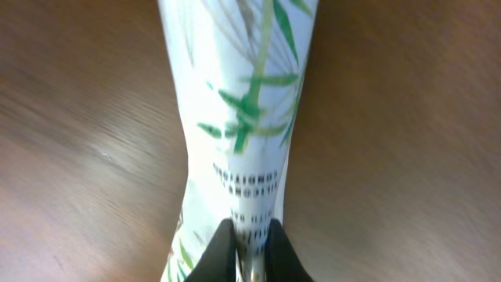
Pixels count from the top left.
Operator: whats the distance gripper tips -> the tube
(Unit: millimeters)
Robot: 69 millimetres, roughly.
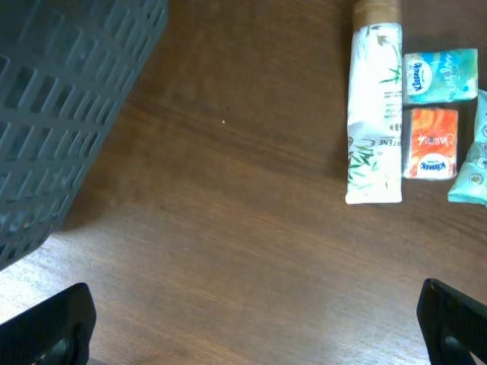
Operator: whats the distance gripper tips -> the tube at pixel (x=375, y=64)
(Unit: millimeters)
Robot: 302 millimetres, roughly.
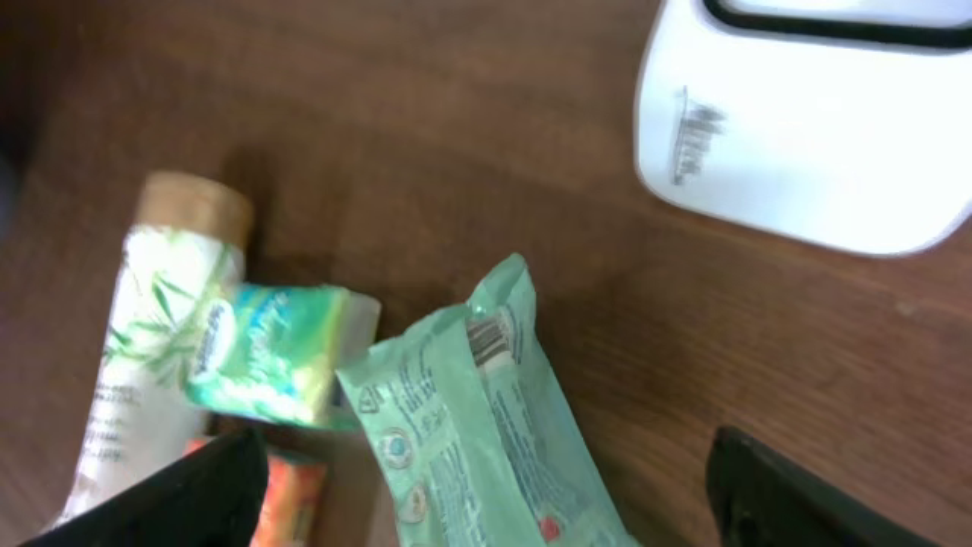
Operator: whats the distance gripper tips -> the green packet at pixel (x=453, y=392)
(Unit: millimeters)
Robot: 47 millimetres, roughly.
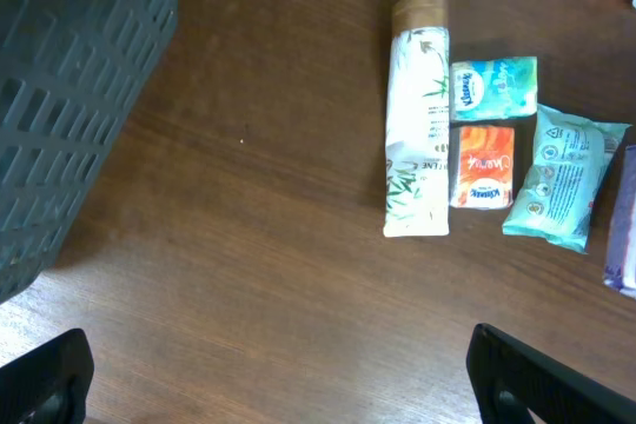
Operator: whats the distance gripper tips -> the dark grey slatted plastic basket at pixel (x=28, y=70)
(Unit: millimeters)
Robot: 200 millimetres, roughly.
